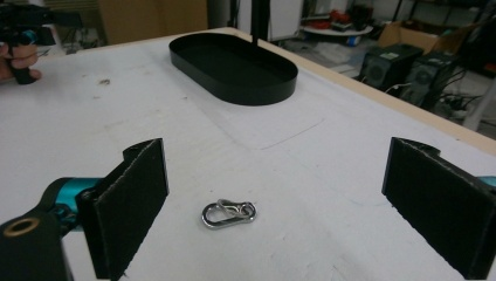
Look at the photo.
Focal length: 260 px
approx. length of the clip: 4.6 centimetres
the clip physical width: 2.3 centimetres
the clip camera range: 22.9 centimetres
